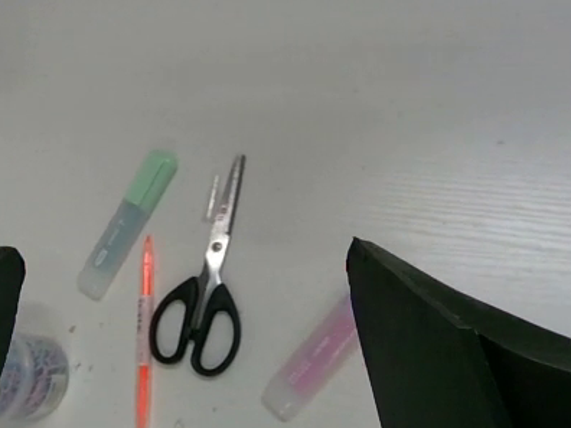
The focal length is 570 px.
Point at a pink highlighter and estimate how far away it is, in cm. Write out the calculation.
Pixel: (330, 345)
Opposite edges: (301, 346), (332, 374)
Span in pixels = √((332 - 301)² + (374 - 346)²) = 42 px
Physical span ≈ 2.5 cm
Distance from the camera = focal length × physical span / span in pixels = 570 × 2.5 / 42 = 33.9 cm
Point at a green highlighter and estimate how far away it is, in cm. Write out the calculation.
Pixel: (160, 165)
Opposite edges: (86, 295), (168, 152)
Span in pixels = √((168 - 86)² + (295 - 152)²) = 165 px
Physical span ≈ 12.3 cm
Distance from the camera = focal length × physical span / span in pixels = 570 × 12.3 / 165 = 42.5 cm
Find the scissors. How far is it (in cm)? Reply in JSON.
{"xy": [205, 297], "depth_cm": 39.1}
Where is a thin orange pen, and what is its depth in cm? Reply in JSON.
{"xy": [144, 314], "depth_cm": 40.1}
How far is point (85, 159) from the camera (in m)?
0.47
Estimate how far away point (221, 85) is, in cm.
44.8
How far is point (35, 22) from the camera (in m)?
0.54
